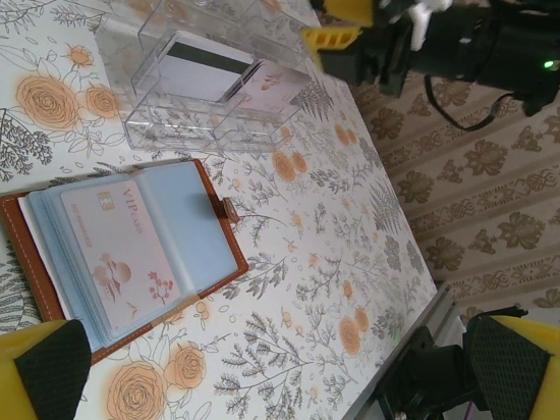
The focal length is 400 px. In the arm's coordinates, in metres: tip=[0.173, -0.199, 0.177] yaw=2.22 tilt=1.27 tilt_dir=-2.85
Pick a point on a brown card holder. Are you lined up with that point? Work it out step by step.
Brown card holder: pixel (11, 216)
Spot straight below the gripper: (7, 413)
Error right in the picture ≈ -0.034 m
Error up in the picture ≈ 0.089 m
Picture right, in the arm's axes = (cos(yaw), sin(yaw)) = (cos(2.22), sin(2.22)) = (-0.605, 0.797)
Picture up, in the arm's axes = (-sin(yaw), cos(yaw)) = (-0.797, -0.605)
Move = error right · picture right + error up · picture up = -0.034 · (-0.605, 0.797) + 0.089 · (-0.797, -0.605) = (-0.050, -0.081) m
Target = tip + move = (0.173, -0.199) + (-0.050, -0.081) = (0.123, -0.280) m
Distance to move = √((-0.050)² + (-0.081)²) = 0.095 m
Lined up (within 0.02 m)? 0.095 ≥ 0.02, so no
